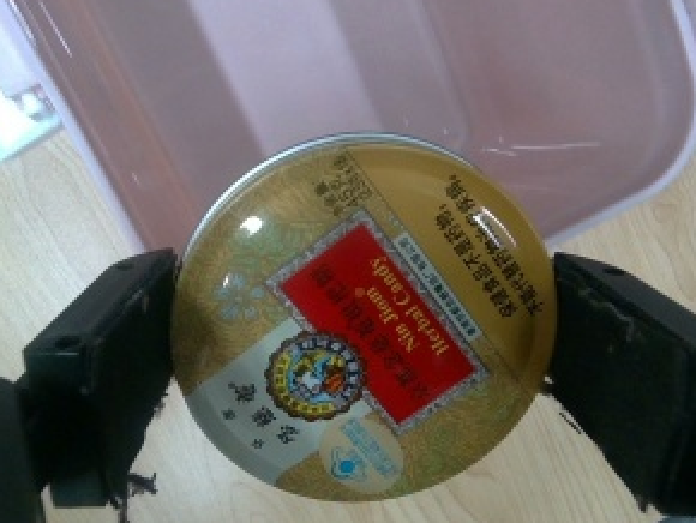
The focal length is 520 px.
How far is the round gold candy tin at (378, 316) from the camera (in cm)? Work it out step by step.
True size ≈ 6.5 cm
Endpoints: (174, 316), (555, 316)
Size in the image = 555 - 174 = 381 px
Distance = focal length * true size / size in the image = 520 * 6.5 / 381 = 8.9 cm
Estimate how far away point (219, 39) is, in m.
0.24
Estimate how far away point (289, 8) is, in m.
0.24
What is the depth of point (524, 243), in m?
0.09
